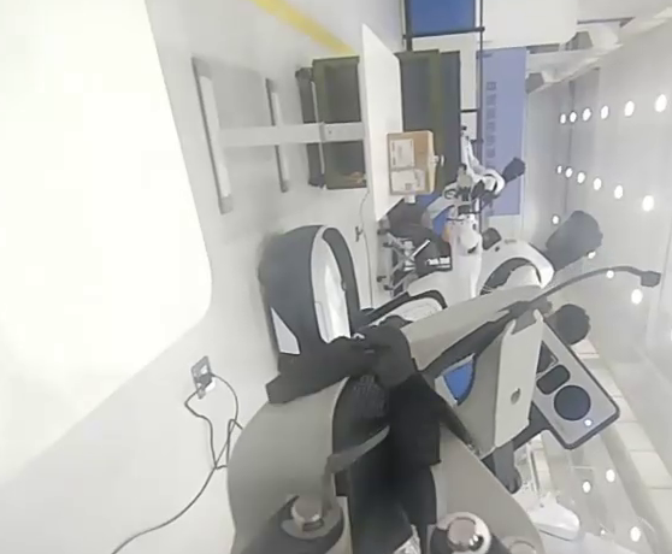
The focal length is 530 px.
Query: the camera and the point at column 248, row 296 less than 20 feet apart? Answer in JSON.
Result: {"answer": true}
Query: Let me know the depth of the point at column 219, row 496. [feet] No need to be exact. Answer in JSON.
Result: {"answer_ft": 6}
Query: Looking at this photo, is the point at column 607, row 95 or the point at column 352, row 3 farther from where the picture was taken? Answer in JSON.
Result: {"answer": "point at column 607, row 95"}
Query: which is deeper the point at column 395, row 449 or the point at column 58, row 192
Answer in JSON.
Result: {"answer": "point at column 58, row 192"}
Query: Along the viewing direction, how far away is the point at column 536, row 48 in feet? No need to be exact. Answer in JSON.
Result: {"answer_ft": 21}
